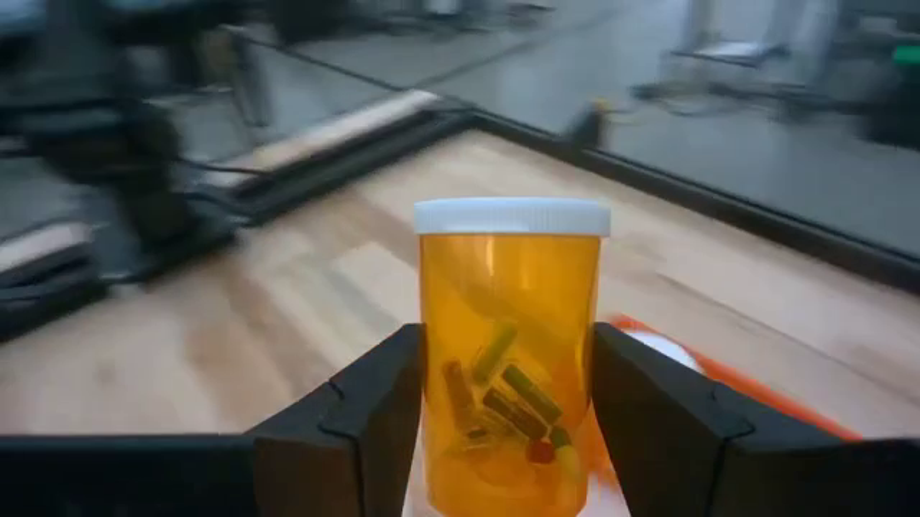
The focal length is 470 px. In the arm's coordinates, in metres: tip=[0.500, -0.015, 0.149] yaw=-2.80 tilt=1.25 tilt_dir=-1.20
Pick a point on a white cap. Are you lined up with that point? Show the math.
White cap: pixel (551, 216)
Spot straight below the gripper: (507, 340)
Error right in the image ≈ 0.008 m
Error up in the image ≈ -0.002 m
Image right, in the arm's axes = (cos(yaw), sin(yaw)) = (cos(-2.80), sin(-2.80)) = (-0.942, -0.335)
Image up, in the arm's axes = (-sin(yaw), cos(yaw)) = (0.335, -0.942)
Move = error right × image right + error up × image up = 0.008 × (-0.942, -0.335) + (-0.002) × (0.335, -0.942) = (-0.008, -0.001) m
New position = tip + move = (0.500, -0.015) + (-0.008, -0.001) = (0.492, -0.016) m
Distance to move = √((-0.008)² + (-0.001)²) = 0.008 m
Lined up (within 0.02 m)? 0.008 < 0.02, so yes
